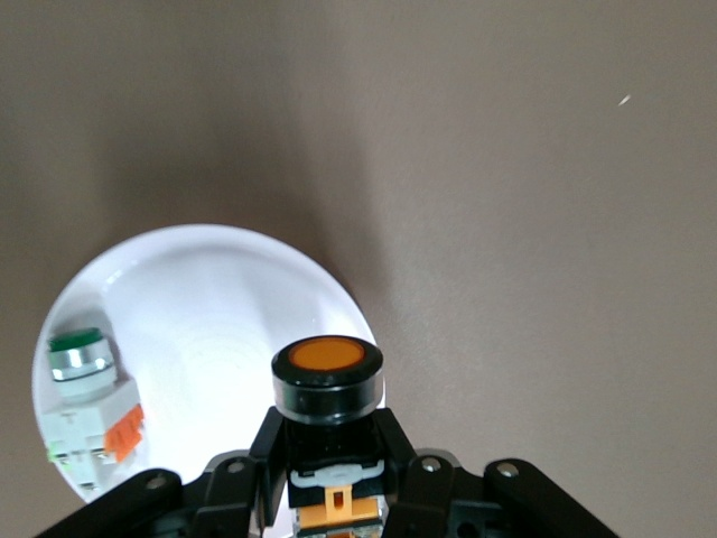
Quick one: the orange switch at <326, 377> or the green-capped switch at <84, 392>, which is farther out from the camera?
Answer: green-capped switch
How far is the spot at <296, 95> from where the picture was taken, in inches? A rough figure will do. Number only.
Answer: 9
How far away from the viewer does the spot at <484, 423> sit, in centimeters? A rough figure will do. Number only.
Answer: 26
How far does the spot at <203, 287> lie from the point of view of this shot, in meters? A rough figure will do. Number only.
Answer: 0.23
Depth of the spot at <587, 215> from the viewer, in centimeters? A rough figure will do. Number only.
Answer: 24
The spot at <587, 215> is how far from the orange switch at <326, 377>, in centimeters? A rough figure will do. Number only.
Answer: 19
